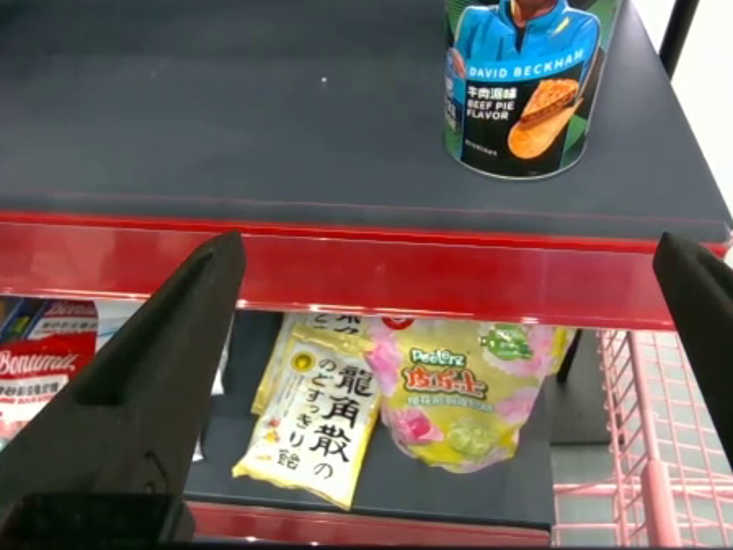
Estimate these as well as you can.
The nearer to the camera, of pixel 17,284 and the dark green can located at 529,72, is the dark green can located at 529,72.
The nearer to the camera, of pixel 730,30 and pixel 77,467, is pixel 77,467.
The nearer to the camera, of pixel 577,408 and pixel 630,299, is pixel 630,299.
The nearer to the camera, of pixel 603,294 and pixel 180,126, is pixel 603,294.
The distance separating pixel 577,408 and the dark green can located at 529,72 is roughly 979 mm.
